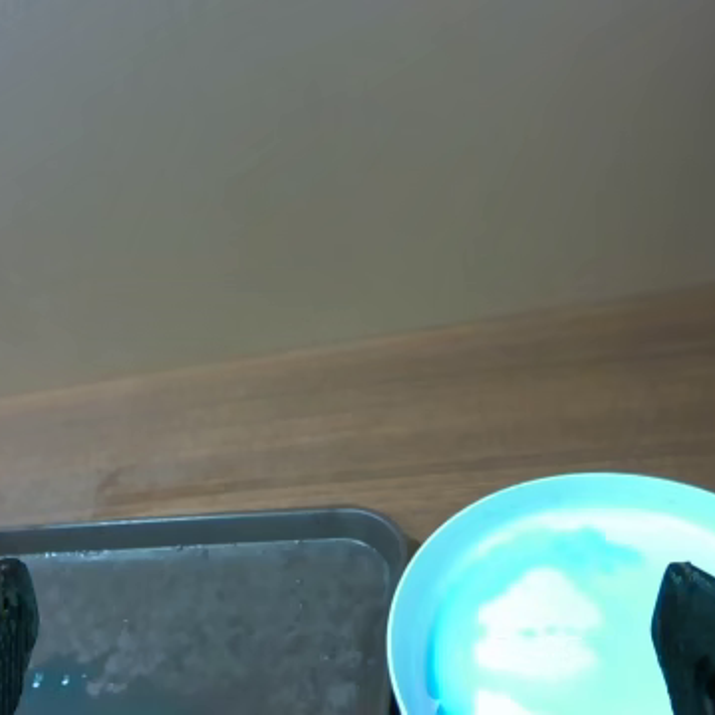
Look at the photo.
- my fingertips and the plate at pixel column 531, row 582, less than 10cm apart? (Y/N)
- N.
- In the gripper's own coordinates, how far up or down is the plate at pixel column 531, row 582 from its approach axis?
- 15.7cm down.
